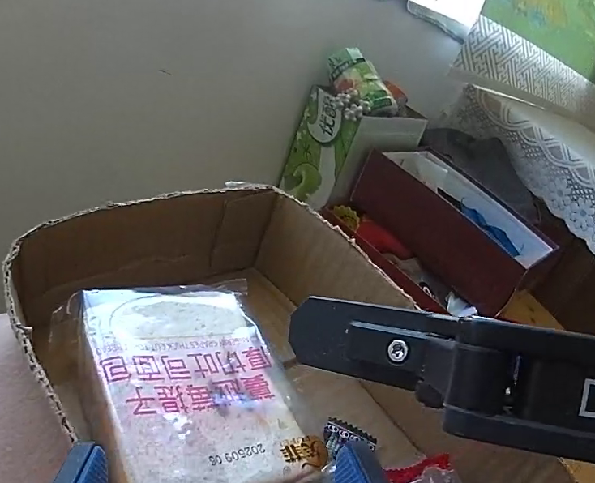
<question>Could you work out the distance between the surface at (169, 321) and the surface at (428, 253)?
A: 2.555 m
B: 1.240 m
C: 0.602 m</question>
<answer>C</answer>
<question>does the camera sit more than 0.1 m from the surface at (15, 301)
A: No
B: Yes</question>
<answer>B</answer>
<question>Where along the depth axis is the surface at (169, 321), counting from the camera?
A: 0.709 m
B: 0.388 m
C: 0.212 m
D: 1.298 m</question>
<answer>C</answer>
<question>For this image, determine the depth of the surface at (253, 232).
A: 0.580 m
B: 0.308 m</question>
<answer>B</answer>
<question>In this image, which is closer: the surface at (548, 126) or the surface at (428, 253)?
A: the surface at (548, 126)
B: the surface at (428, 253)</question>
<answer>B</answer>
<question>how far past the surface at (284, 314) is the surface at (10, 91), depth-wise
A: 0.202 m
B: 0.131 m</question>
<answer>A</answer>
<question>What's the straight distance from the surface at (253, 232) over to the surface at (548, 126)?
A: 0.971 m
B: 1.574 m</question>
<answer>A</answer>
